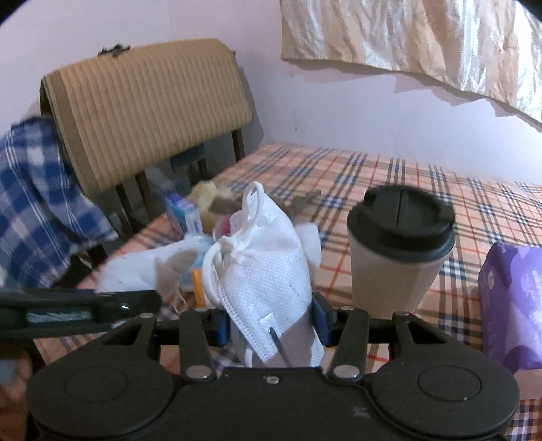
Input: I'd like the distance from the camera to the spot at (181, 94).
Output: 731 mm.
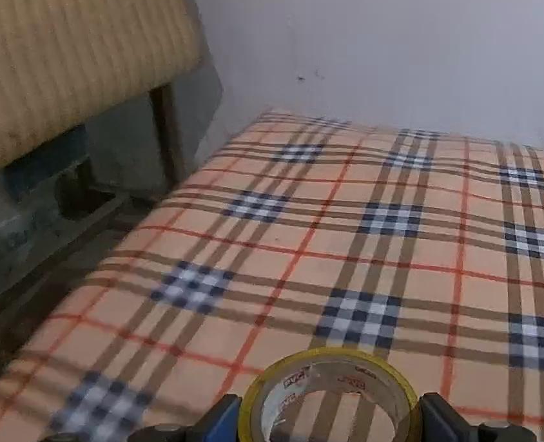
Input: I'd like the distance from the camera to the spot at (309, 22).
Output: 874 mm.
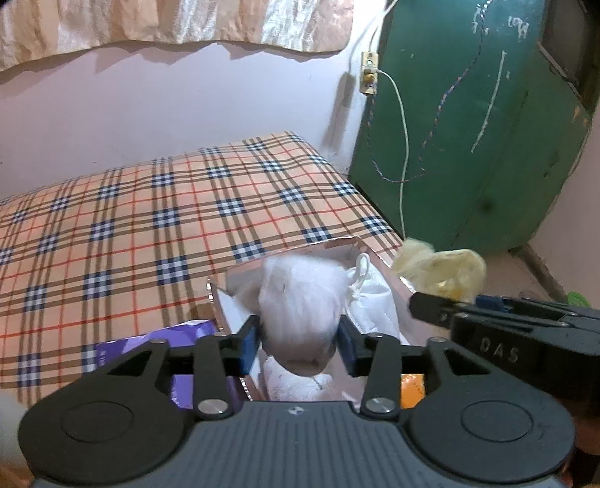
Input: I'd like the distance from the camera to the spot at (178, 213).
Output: 373 mm.
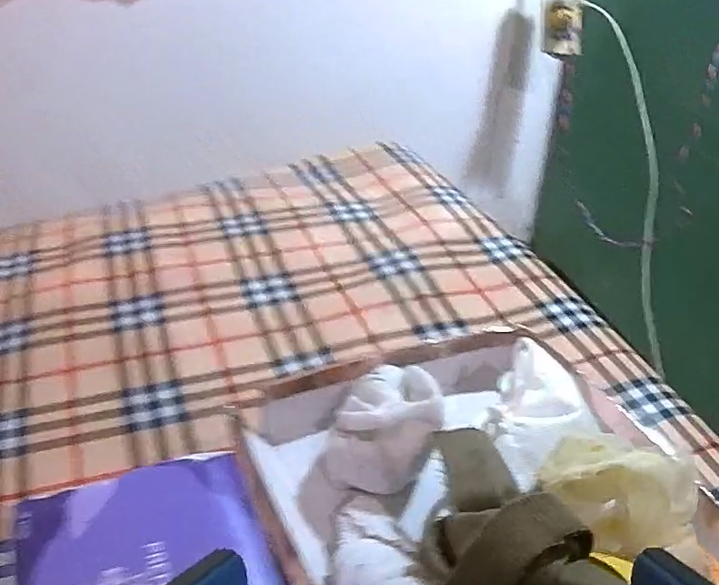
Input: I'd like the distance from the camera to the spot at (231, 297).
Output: 474 mm.
